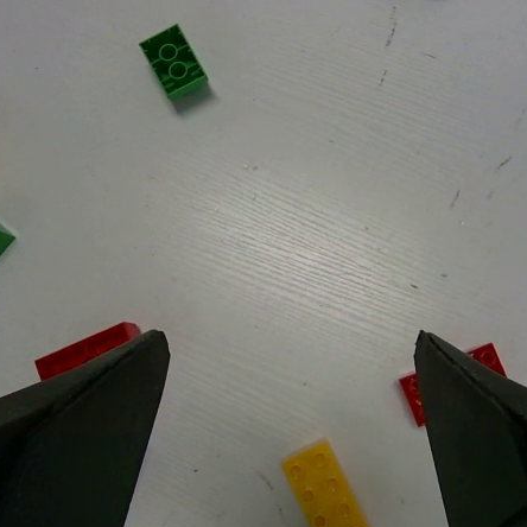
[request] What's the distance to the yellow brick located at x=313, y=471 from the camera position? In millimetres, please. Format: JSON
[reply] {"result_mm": 286}
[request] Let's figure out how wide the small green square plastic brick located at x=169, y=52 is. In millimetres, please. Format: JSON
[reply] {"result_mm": 30}
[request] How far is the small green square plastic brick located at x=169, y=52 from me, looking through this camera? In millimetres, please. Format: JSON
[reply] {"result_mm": 333}
